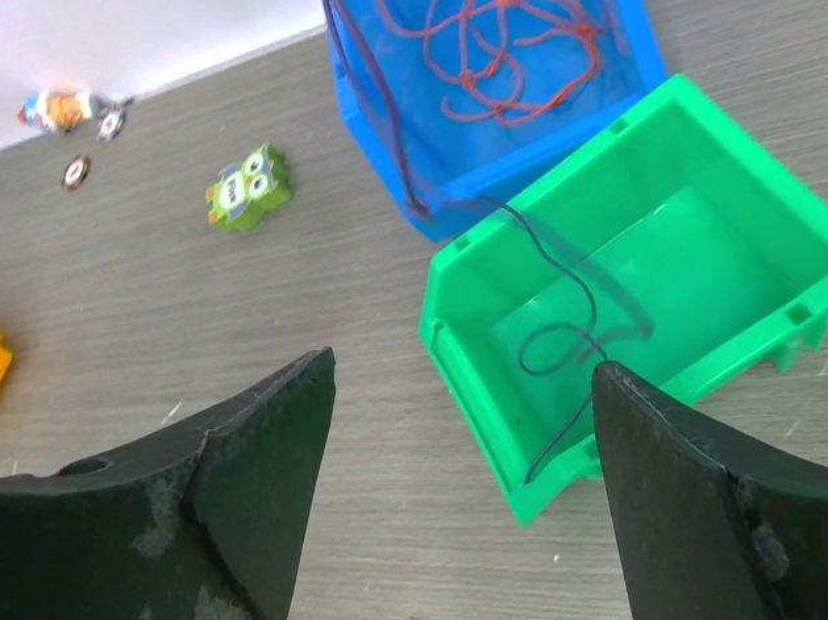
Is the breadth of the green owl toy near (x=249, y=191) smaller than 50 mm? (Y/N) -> N
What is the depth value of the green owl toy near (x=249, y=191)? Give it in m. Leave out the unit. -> 0.441
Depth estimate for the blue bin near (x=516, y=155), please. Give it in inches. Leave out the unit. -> 11.9
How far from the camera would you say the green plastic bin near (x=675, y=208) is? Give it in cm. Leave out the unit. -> 31.2
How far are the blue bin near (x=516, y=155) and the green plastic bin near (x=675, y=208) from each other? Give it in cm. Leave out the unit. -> 9.3
